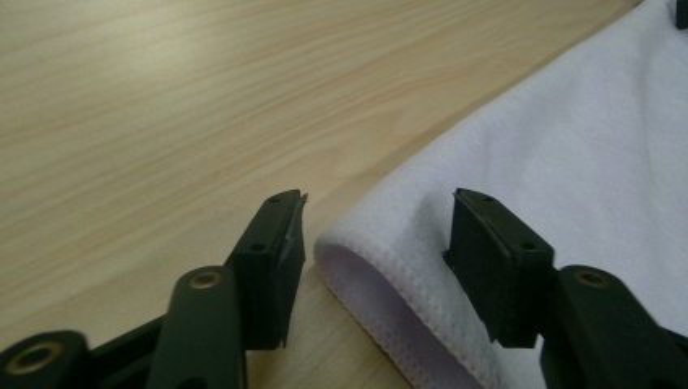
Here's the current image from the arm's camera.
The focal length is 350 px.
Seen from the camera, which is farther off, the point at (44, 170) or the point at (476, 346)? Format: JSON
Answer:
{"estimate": "point at (44, 170)"}
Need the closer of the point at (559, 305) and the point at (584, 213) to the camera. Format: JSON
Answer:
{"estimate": "point at (559, 305)"}
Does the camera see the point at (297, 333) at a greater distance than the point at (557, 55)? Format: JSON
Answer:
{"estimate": false}
